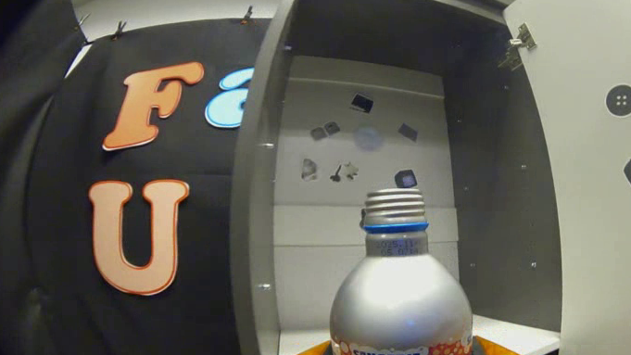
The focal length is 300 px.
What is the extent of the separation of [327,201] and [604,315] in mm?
486

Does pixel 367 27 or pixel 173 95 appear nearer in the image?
pixel 367 27

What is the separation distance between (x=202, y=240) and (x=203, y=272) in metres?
0.086

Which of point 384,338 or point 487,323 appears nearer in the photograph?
point 384,338

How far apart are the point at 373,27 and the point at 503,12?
253 mm

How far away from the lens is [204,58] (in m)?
0.881

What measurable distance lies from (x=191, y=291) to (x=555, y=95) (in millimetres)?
828

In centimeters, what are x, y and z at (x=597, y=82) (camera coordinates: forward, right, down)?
(21.6, 31.5, -14.9)

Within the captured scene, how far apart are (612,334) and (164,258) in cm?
85.0

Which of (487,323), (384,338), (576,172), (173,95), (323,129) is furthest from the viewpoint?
(173,95)

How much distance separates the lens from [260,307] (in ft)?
0.835

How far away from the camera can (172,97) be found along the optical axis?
31.92 inches

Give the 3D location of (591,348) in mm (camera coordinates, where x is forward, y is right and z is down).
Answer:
(168, 298, 220)

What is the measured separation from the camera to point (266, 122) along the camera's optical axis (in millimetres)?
315

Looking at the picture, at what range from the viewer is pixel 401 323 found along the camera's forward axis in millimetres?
87

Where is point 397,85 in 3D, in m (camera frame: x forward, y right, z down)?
(0.660, 0.181, -0.253)

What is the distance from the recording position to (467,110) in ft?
1.783

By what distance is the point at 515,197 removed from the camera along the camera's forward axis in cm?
38.1

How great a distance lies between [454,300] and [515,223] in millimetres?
381

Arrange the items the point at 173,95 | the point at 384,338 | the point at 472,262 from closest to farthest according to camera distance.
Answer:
the point at 384,338
the point at 472,262
the point at 173,95

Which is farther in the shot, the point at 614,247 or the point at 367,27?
the point at 367,27

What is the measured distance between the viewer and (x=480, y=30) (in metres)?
0.439

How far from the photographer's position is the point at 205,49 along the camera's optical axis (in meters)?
0.897
